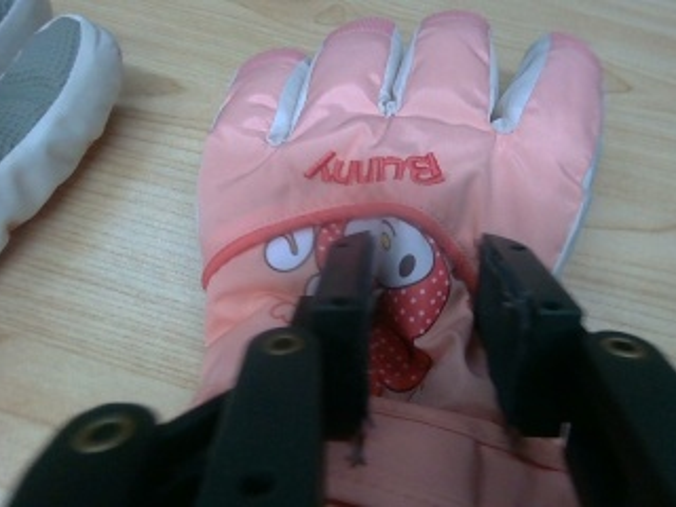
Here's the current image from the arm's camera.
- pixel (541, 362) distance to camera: 72 millimeters
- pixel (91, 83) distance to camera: 135 millimeters
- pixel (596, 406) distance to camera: 59 millimeters
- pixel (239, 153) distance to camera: 106 millimeters
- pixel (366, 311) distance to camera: 72 millimeters
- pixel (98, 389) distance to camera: 119 millimeters
